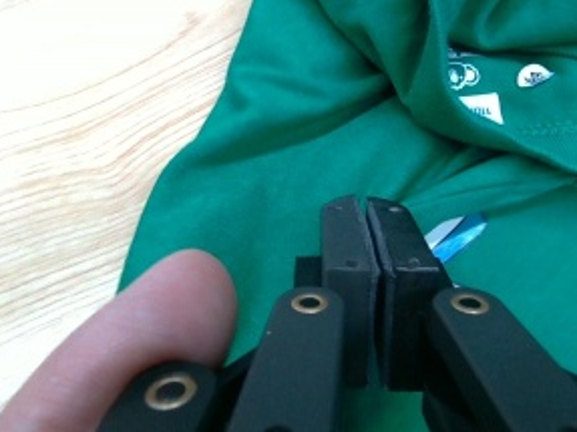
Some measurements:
Input: Distance of pixel x=173, y=175 from the lens, in centimeters?
Output: 10.7 centimeters
Input: dist pixel x=421, y=240 to pixel x=403, y=195, in centimeters?
Output: 2.3 centimeters
Input: Which has the larger depth value, pixel x=403, y=195 or pixel x=69, y=232?
Output: pixel x=69, y=232
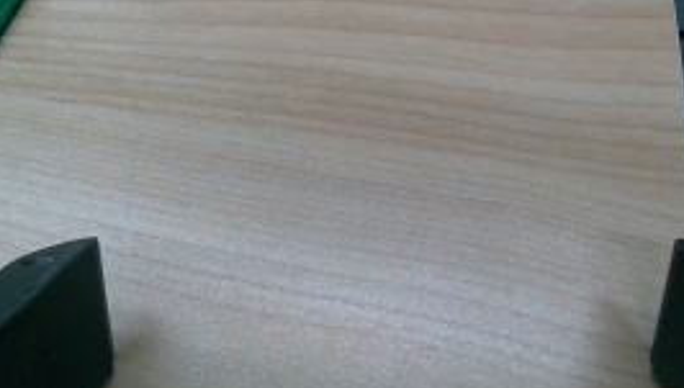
Input: Distance of pixel x=340, y=29 from the lens, in centimeters?
Output: 14.0 centimeters
Input: dist pixel x=410, y=211 to pixel x=322, y=307, in centimeters?
Output: 2.7 centimeters
Input: Which has the larger depth value, pixel x=253, y=188 or pixel x=291, y=29?
Output: pixel x=291, y=29
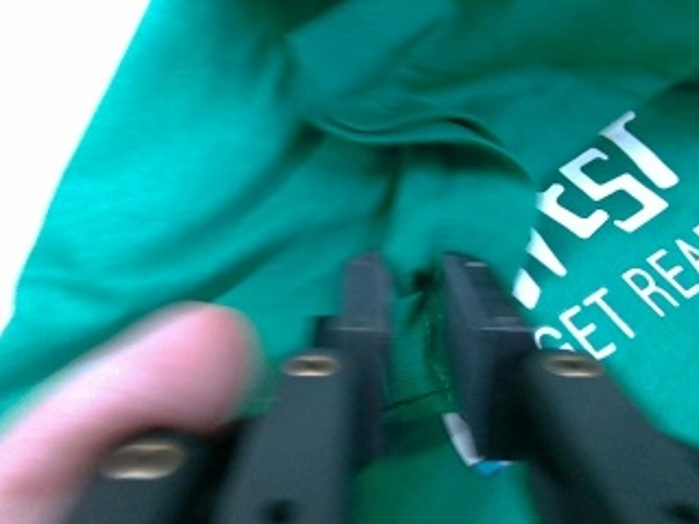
Input: Distance of pixel x=505, y=424 from the lens, in centimeters?
Output: 7.3 centimeters
Input: dist pixel x=505, y=424 to pixel x=36, y=337, in centimeters?
Output: 9.2 centimeters
Input: Which has the larger depth value, pixel x=394, y=51 or pixel x=114, y=413?
Output: pixel x=394, y=51
